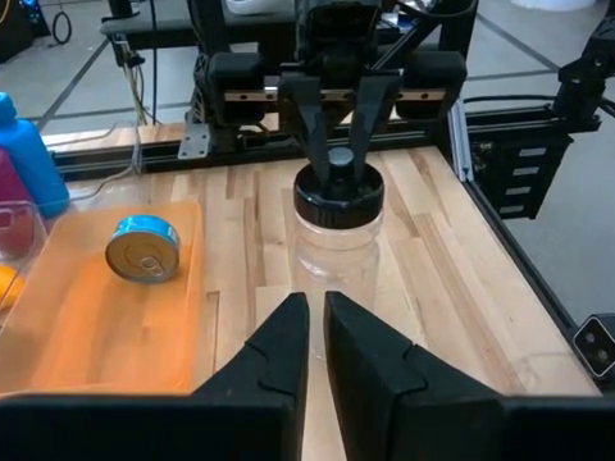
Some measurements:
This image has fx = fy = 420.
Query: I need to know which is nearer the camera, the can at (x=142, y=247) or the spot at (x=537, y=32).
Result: the can at (x=142, y=247)
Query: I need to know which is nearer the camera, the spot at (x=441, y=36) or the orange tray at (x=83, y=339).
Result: the orange tray at (x=83, y=339)
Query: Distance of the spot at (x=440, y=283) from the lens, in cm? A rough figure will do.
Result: approx. 50cm
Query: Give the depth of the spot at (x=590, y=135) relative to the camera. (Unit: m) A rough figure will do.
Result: approx. 2.39m
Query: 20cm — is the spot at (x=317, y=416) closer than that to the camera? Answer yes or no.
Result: no
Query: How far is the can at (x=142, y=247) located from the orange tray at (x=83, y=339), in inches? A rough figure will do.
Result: approx. 5in
